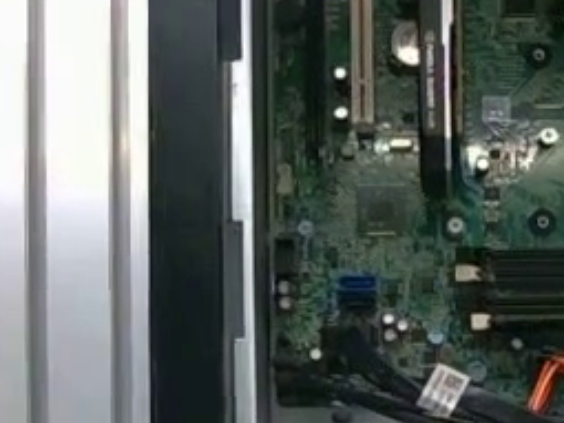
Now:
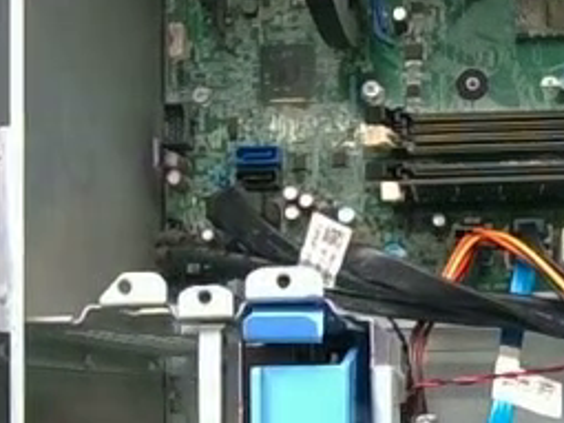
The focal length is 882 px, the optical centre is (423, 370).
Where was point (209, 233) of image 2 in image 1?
[317, 353]
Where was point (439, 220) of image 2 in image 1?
[517, 343]
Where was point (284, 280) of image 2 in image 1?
out of view
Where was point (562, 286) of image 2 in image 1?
out of view
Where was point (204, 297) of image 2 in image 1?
out of view
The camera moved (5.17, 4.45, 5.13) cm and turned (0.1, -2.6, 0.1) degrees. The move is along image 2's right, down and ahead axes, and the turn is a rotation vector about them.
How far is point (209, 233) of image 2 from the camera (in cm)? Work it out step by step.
In image 1: (317, 353)
Lens distortion: small
Corrected for the turn = (317, 353) rotated by (-0.1, 2.6, -0.1) degrees = (357, 355)
Disparity in x = 357 - 209 = 148 px
Pixels from centre = 357 - 423 = -66 px
Depth = (focal length * move right - pixels from centre * move ahead) / disparity = (882 * 5.17 - (-66) * 5.13) / 148 = (4559.94 - (-338.58)) / 148 = 4898.52 / 148 = 33.1 cm
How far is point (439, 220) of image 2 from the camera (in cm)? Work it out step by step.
In image 1: (517, 343)
Lens distortion: small
Corrected for the turn = (517, 343) rotated by (-0.1, 2.6, -0.1) degrees = (558, 344)
Disparity in y = 344 - 220 = 124 px
Pixels from centre = 344 - 370 = -26 px
Depth = (focal length * move down - pixels from centre * move ahead) / disparity = (882 * 4.45 - (-26) * 5.13) / 124 = (3924.9 - (-133.38)) / 124 = 4058.28 / 124 = 32.7 cm
